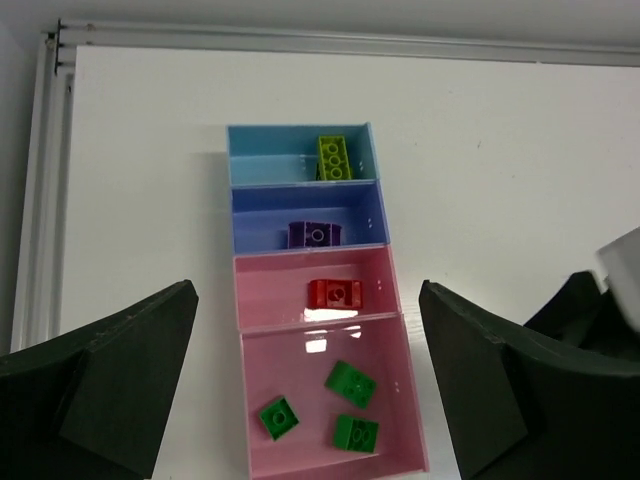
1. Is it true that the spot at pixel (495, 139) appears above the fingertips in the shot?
yes
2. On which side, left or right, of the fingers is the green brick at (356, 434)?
right
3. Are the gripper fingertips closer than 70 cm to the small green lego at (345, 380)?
yes
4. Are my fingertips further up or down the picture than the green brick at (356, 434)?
up
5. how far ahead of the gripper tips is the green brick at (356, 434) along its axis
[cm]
approximately 2.6 cm
